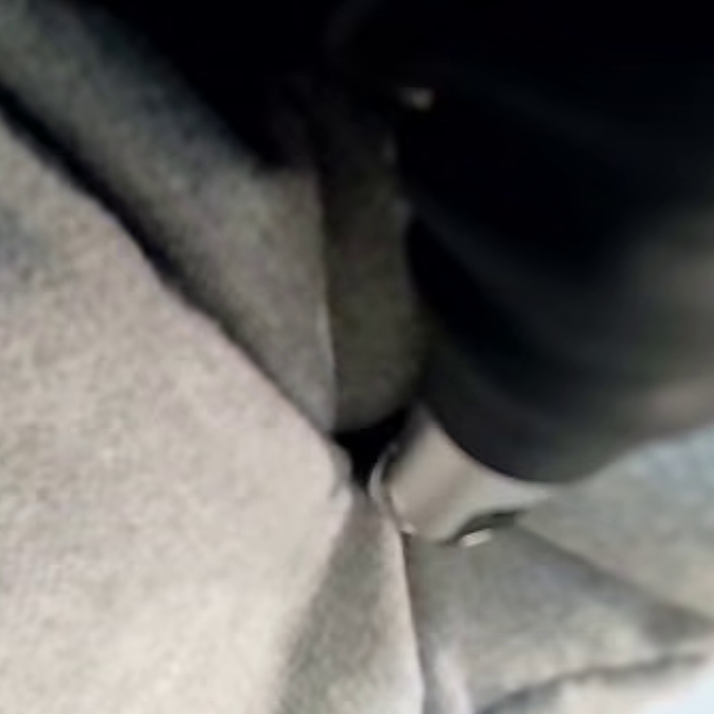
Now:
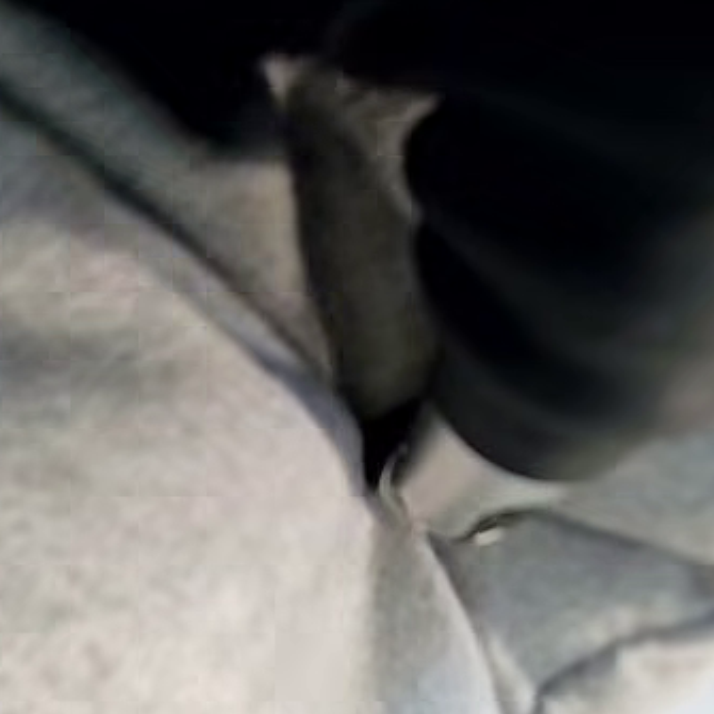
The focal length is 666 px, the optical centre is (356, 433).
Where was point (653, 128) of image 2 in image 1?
on the gripper
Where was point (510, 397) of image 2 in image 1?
on the gripper
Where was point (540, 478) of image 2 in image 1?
on the gripper
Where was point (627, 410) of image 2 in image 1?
on the gripper
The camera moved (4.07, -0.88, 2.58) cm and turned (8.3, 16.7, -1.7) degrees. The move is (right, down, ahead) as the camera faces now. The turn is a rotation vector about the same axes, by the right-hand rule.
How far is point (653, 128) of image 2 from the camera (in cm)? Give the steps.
Same point in image 1: it moves with the camera, so can't triangulate
Depth by eye ~ 4.8 cm
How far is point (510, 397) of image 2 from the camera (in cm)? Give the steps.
Same point in image 1: it moves with the camera, so can't triangulate
Depth by eye ~ 7.5 cm
